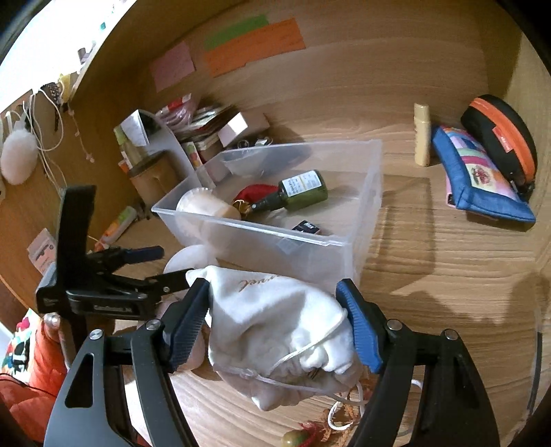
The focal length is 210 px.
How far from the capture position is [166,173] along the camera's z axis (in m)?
0.356

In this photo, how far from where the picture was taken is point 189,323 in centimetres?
8.0

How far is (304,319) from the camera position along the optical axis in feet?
0.301

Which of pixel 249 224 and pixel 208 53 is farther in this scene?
pixel 208 53

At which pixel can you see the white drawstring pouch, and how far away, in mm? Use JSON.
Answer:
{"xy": [279, 330], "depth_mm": 91}

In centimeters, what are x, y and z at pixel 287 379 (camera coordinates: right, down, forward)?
(0.7, 7.1, 8.1)

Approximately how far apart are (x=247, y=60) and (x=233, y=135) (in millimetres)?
158

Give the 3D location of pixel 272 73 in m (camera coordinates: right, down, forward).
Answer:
(0.000, -0.280, 0.310)

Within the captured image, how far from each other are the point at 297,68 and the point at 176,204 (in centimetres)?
30.1

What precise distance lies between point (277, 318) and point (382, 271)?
0.130 meters

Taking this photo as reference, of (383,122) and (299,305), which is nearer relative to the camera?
(299,305)

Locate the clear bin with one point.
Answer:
(365, 220)

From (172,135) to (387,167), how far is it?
378mm

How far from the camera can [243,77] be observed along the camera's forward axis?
333mm

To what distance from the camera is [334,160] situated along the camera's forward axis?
0.824 ft

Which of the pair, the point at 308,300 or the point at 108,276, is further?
the point at 108,276

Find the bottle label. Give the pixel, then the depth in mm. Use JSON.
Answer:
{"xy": [301, 182], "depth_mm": 245}

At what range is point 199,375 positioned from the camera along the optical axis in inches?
5.69

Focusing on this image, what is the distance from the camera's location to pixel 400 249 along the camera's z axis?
0.607 feet

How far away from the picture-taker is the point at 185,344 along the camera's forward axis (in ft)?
0.238
